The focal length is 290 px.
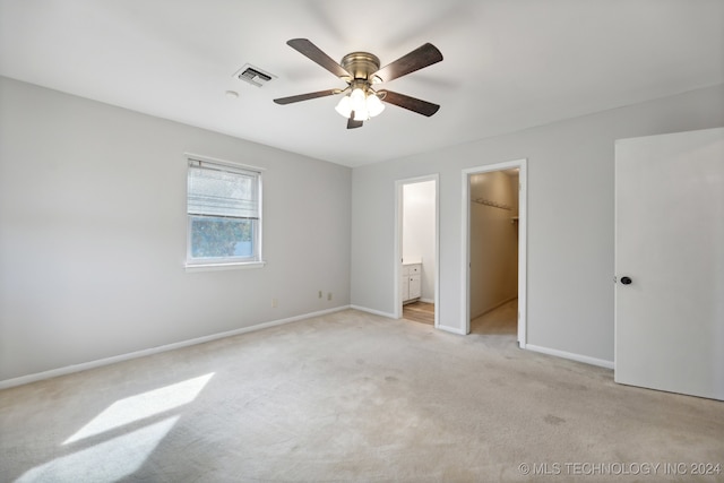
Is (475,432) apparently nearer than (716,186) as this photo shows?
Yes

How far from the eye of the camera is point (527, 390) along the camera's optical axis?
2.43 m

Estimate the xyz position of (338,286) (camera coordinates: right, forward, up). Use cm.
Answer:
(-41, 512, -80)

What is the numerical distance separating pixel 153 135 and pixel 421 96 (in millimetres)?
2836

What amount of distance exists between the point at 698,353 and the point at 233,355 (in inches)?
164

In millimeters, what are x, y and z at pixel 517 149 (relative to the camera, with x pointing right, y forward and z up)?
(1857, 3465, 1094)

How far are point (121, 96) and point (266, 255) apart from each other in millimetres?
2272

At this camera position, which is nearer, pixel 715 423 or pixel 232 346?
pixel 715 423

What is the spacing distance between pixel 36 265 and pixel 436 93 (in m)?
3.82

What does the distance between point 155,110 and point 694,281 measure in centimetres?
513

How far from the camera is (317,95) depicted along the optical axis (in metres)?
2.01

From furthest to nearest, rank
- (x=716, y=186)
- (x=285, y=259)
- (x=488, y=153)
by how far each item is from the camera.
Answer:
(x=285, y=259), (x=488, y=153), (x=716, y=186)

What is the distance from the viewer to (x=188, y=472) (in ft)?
5.15

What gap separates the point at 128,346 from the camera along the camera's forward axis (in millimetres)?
2986

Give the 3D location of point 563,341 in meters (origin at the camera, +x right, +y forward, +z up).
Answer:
(2.19, 3.15, -1.08)

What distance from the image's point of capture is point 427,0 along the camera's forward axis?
1604 mm

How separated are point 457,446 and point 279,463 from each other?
105 cm

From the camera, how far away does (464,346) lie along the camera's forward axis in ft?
11.3

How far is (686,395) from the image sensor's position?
2.35 metres

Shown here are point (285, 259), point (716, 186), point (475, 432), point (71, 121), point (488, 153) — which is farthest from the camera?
point (285, 259)

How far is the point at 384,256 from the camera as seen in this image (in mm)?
4832

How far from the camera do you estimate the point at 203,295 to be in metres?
3.51

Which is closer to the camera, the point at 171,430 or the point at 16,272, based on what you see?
the point at 171,430
